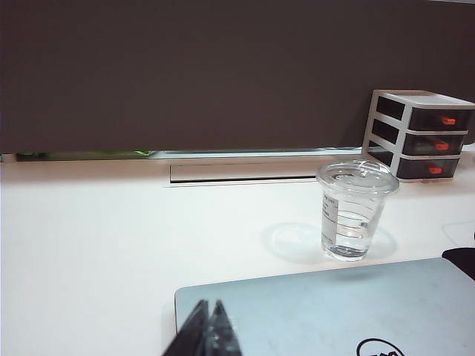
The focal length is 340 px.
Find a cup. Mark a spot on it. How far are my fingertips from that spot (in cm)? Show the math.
Where the fingertips would meet: pixel (210, 313), depth ≈ 9.5 cm
Cup: pixel (355, 211), depth ≈ 39.1 cm
Ahead = object depth − fingertip depth = 39.1 − 9.5 = 29.6 cm
Right of the fingertips ≈ 13.9 cm
Down from the fingertips ≈ 0.0 cm
Distance = √(ahead² + right² + down²) = √(29.6² + 13.9² + 0.0²) = 32.7 cm
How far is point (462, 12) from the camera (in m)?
0.713
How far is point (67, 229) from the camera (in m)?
0.461
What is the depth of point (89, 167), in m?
0.669
